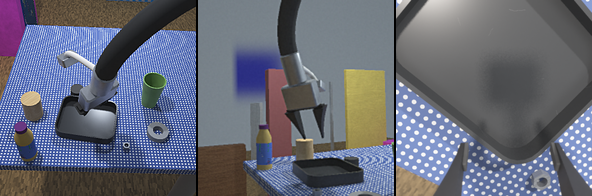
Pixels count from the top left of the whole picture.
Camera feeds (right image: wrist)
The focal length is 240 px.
Prompt: Where along the depth axis is the tray at pixel 502,66, counting from the camera?
Response: 0.235 m

Prompt: Depth reading at the nut at pixel 541,183?
Response: 0.281 m

Prompt: distance from camera to the surface at 499,8?
Response: 0.219 m

Prompt: nearer the camera? the surface at 583,132 or the surface at 464,68
Response: The surface at 464,68

Prompt: Camera-to-surface at 499,63 range?
Response: 0.234 m

